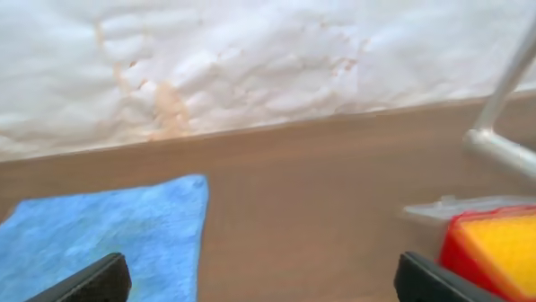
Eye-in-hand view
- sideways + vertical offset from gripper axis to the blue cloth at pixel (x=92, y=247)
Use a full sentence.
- The in-plane displacement from the gripper axis to the blue cloth at pixel (x=92, y=247) amounts to 21.4 centimeters left and 17.7 centimeters down.
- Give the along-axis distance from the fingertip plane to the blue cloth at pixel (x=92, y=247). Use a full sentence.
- Projected onto the approach axis, the distance from the fingertips to the blue cloth at pixel (x=92, y=247) comes to 18.7 centimeters.
